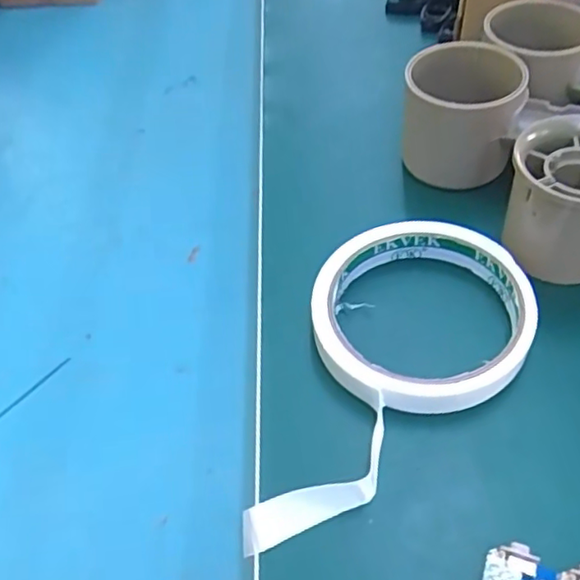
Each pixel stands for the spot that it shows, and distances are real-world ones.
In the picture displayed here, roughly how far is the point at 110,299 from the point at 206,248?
23.1 cm

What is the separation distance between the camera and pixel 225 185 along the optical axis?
1.475m

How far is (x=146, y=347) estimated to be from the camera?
3.698 feet

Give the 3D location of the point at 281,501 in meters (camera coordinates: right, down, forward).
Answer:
(-0.003, 0.075, 0.220)

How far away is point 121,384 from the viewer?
107.7 centimetres

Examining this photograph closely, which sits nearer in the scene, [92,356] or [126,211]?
[92,356]

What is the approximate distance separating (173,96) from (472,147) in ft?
4.558

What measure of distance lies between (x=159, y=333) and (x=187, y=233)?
28.7 cm

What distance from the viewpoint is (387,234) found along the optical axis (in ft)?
0.949

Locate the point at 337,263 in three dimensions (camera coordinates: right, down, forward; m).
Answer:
(0.022, -0.012, 0.281)

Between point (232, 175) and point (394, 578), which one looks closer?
point (394, 578)

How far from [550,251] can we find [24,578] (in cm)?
88.9

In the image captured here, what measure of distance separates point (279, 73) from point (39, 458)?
2.681 ft

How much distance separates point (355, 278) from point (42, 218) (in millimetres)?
1380

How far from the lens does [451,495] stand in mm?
228

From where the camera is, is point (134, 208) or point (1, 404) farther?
point (134, 208)

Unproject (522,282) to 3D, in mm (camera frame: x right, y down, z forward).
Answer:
(99, -3, 263)

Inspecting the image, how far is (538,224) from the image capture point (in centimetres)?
26.8

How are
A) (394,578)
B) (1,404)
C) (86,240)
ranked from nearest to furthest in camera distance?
(394,578), (1,404), (86,240)

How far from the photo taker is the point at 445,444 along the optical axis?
9.44 inches

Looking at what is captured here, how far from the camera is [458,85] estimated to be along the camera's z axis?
0.323 meters

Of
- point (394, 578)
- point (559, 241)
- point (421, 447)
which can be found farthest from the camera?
point (559, 241)

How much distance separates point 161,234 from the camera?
53.60 inches
